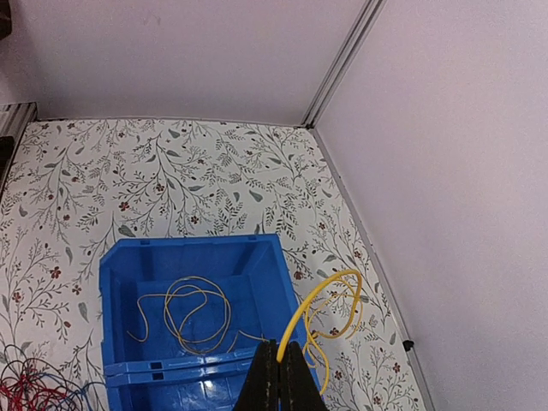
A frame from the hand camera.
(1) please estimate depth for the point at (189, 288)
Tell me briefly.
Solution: The distance from the camera to the point at (189, 288) is 40.8 centimetres.
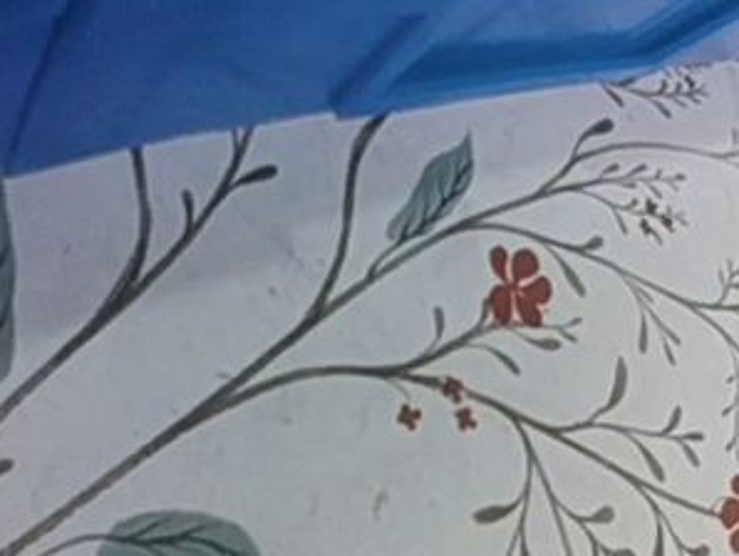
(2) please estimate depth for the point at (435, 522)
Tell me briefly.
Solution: The distance from the camera to the point at (435, 522) is 11.9 centimetres.
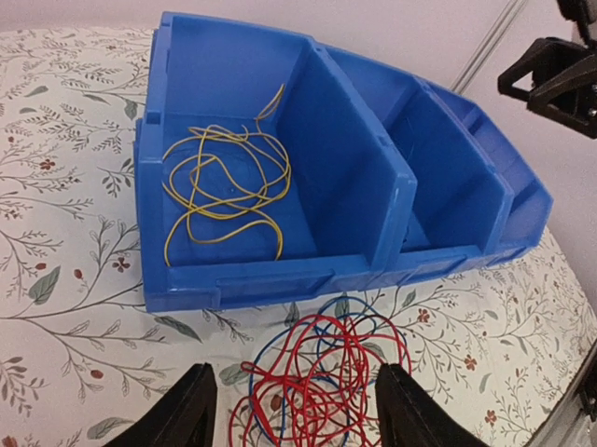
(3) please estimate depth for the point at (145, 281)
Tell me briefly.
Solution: The distance from the camera to the point at (145, 281) is 14.3 centimetres.
